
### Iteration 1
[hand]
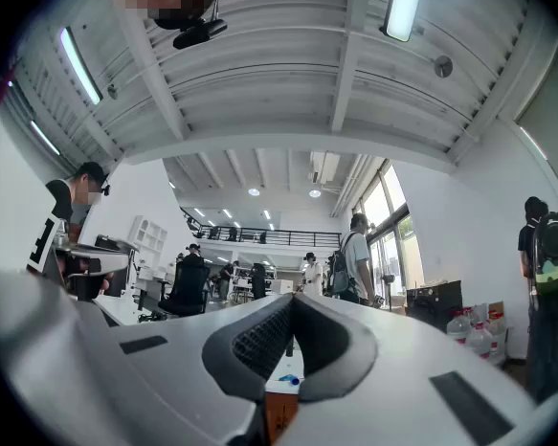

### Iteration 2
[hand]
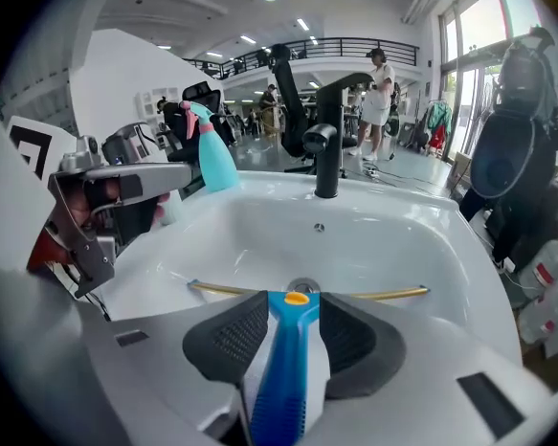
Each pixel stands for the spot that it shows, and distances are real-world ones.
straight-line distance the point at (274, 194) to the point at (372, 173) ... 1.74 m.
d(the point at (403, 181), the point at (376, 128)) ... 0.91 m.
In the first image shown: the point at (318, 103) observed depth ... 1.31 m.
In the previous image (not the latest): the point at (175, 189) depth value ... 8.25 m.
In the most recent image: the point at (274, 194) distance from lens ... 0.30 m.
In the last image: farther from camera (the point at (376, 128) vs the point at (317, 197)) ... The point at (376, 128).
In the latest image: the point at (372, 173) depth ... 1.50 m.
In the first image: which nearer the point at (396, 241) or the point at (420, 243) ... The point at (420, 243).
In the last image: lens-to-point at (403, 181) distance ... 1.38 m.
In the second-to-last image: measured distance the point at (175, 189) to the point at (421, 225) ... 11.45 m.
